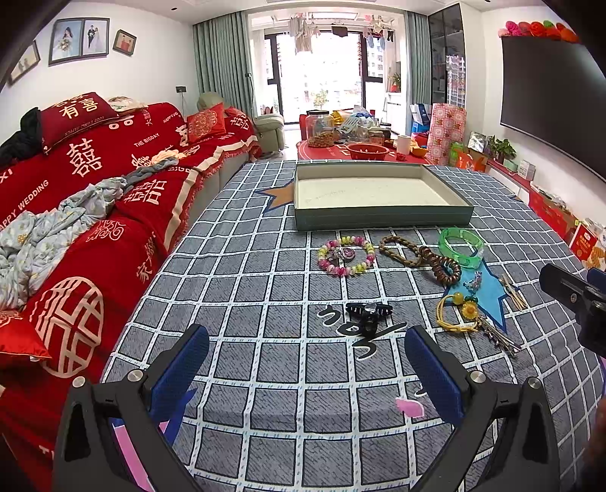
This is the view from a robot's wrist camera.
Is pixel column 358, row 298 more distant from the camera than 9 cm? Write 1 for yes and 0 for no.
1
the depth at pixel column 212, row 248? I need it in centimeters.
roughly 31.2 cm
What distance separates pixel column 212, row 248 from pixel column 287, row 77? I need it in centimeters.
roughly 490.3 cm
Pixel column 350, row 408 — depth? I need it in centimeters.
roughly 14.3 cm
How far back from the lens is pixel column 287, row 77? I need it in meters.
roughly 3.618 m
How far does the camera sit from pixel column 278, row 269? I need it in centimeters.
roughly 26.9 cm
